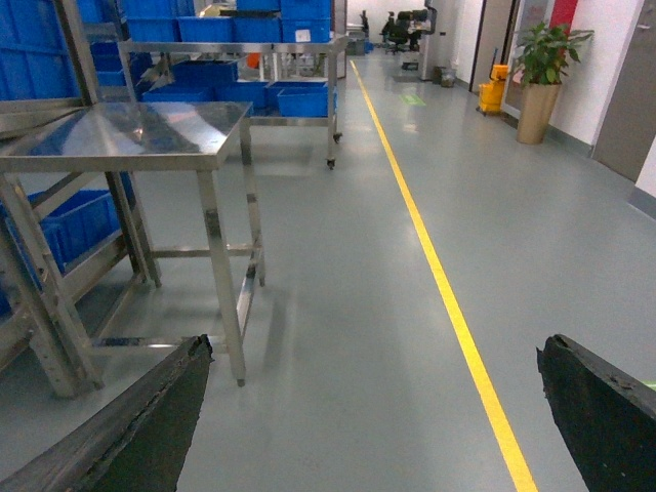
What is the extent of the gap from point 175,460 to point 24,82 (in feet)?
5.061

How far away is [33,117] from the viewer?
45.03 inches

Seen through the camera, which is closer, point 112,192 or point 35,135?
point 35,135

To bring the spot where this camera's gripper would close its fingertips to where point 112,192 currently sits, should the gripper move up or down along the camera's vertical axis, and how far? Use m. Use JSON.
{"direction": "up", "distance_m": 0.267}

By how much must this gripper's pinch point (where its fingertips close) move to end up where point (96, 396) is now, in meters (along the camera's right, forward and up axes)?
(-0.775, 1.217, -0.433)

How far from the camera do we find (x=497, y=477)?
1.095 metres

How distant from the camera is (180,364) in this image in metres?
0.085

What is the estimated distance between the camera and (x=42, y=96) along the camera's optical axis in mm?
1298

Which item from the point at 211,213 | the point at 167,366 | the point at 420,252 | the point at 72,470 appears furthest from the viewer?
the point at 420,252

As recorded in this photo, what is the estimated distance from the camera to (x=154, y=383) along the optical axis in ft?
0.261

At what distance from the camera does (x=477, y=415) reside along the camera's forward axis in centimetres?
126.1

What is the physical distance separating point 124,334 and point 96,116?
0.799 m

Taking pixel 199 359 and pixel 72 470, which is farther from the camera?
pixel 199 359

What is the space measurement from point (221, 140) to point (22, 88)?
69.5 cm

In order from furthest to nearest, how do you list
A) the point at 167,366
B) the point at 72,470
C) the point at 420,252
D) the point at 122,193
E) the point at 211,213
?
the point at 420,252 → the point at 122,193 → the point at 211,213 → the point at 167,366 → the point at 72,470

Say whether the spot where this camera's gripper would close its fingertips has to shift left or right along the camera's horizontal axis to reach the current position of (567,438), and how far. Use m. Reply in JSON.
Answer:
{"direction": "right", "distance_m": 0.043}

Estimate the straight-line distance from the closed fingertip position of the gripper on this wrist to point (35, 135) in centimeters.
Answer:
130.8

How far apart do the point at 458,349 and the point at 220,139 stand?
3.571 ft

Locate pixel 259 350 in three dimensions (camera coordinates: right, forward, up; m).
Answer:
(-0.275, 1.506, -0.350)

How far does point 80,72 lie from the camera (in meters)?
1.380

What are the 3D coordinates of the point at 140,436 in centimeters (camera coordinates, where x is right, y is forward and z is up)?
(-3.3, 7.0, -3.1)

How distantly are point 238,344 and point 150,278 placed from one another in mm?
840

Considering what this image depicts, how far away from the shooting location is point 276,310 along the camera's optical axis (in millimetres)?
1714

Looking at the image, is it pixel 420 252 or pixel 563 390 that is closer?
pixel 563 390

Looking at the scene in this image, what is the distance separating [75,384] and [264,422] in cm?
61.7

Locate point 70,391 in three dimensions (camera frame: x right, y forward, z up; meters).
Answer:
(-0.830, 1.285, -0.428)

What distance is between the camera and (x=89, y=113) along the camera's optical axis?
1.308m
